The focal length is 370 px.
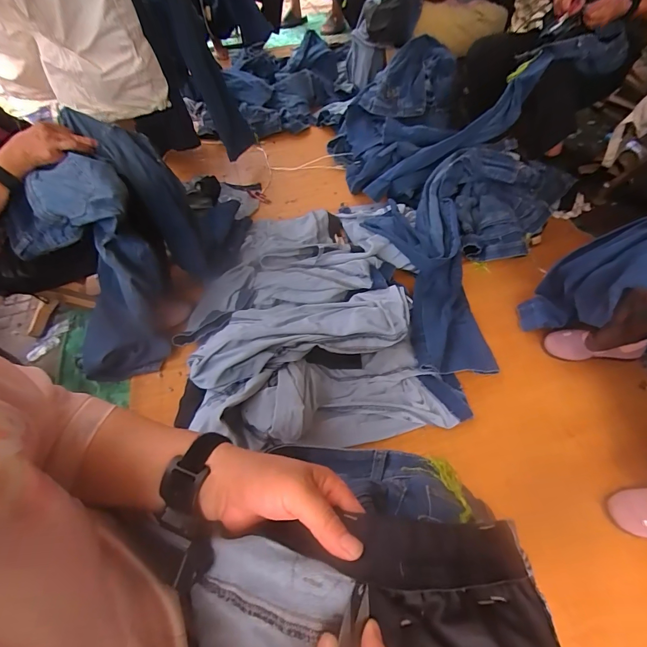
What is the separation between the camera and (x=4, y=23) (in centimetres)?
81.8

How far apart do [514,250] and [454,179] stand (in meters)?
0.294

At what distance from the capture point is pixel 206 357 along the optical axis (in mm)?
788

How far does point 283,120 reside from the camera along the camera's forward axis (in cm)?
166.5

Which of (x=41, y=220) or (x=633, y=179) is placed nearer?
(x=41, y=220)

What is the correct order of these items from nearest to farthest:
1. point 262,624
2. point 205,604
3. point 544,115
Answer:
point 262,624
point 205,604
point 544,115

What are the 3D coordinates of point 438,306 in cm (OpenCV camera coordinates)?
(32.7, -4.8, 105.5)

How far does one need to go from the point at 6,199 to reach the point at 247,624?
83.1cm

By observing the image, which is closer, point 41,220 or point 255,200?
point 41,220

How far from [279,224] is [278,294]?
0.402m

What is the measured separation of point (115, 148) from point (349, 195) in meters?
0.847

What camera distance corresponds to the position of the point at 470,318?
1061mm

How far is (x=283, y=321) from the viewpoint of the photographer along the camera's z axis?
848mm

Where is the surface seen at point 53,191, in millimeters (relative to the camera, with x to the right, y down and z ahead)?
(-512, -251, 704)

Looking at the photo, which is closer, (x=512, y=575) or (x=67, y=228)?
(x=512, y=575)

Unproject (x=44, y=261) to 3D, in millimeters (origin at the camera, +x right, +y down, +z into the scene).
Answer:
(-601, -133, 798)

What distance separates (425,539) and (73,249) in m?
0.869

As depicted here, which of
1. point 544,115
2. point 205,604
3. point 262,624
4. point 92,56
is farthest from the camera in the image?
point 544,115

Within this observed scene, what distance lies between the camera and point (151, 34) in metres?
1.261

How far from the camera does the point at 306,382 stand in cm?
86.2

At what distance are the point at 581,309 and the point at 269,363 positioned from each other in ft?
2.345

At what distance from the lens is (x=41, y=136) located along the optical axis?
69.3cm

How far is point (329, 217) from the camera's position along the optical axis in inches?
51.33
